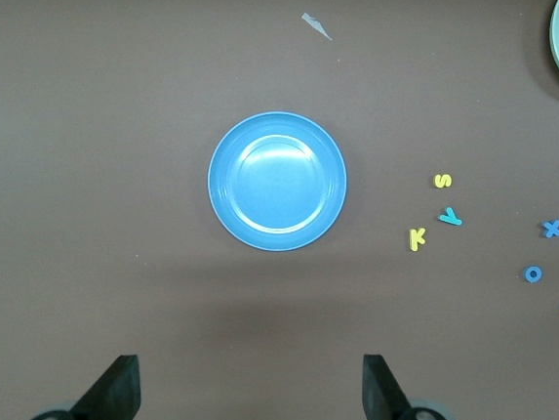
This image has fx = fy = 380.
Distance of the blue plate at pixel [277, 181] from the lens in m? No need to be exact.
0.56

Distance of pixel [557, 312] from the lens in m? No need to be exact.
0.58

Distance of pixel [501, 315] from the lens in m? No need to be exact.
0.58

